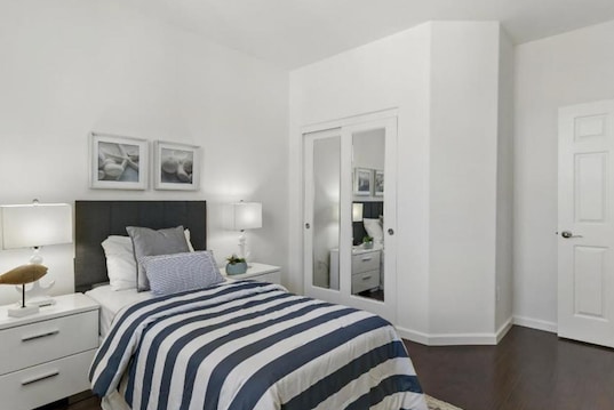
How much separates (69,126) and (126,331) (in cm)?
165

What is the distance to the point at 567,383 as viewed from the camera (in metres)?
2.56

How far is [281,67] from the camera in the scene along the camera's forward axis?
4.31 m

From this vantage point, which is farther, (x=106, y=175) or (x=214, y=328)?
(x=106, y=175)

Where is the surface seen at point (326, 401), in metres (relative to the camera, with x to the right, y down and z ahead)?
(0.08, 0.79, 1.44)

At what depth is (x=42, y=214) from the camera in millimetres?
2143

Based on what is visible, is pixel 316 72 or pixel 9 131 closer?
pixel 9 131

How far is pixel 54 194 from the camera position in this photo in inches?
98.8

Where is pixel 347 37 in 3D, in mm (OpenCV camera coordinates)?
(382, -1624, 3592)

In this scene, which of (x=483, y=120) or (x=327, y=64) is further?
(x=327, y=64)

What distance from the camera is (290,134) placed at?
14.5 ft

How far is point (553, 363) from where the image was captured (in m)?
2.87

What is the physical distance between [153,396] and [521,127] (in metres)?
3.95

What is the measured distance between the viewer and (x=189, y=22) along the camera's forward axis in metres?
3.23

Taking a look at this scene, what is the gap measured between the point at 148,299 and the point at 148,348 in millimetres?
505

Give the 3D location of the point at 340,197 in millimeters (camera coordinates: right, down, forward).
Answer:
(358, -84, 4010)

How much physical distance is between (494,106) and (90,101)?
3314 millimetres

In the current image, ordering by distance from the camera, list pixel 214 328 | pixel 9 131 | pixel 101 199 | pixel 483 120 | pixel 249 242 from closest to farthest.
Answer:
pixel 214 328 < pixel 9 131 < pixel 101 199 < pixel 483 120 < pixel 249 242

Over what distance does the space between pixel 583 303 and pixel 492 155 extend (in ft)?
5.15

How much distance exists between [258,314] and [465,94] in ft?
8.67

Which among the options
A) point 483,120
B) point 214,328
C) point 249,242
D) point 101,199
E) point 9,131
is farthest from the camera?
point 249,242

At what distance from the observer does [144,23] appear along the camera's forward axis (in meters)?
3.05

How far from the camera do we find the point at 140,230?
2.70m
